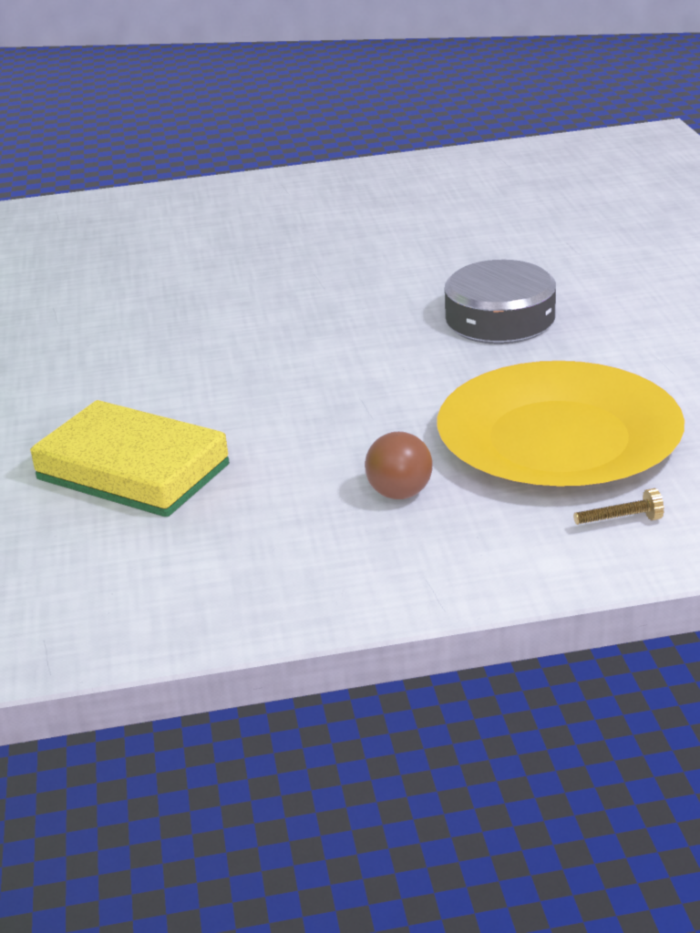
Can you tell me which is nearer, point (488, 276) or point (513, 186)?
point (488, 276)

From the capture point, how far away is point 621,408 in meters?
0.928

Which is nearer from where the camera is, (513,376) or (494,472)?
(494,472)

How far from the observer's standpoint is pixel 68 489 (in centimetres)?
90.0

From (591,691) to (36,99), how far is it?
8.938 feet

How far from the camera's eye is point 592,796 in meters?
1.474

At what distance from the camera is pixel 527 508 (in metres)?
0.848

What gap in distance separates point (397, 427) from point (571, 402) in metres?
0.122

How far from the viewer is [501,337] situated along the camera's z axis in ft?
3.365

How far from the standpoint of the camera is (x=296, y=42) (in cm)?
405.6

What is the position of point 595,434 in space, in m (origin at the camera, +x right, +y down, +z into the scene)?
(0.163, -0.021, 0.909)

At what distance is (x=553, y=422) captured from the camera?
92.5 centimetres

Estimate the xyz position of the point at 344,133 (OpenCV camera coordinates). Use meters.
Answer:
(-0.014, -0.814, 3.342)

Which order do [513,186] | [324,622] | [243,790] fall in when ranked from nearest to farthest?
[324,622] → [513,186] → [243,790]

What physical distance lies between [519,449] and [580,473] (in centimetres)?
5.3

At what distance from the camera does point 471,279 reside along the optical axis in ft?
3.449

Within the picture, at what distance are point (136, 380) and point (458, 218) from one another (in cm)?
37.8
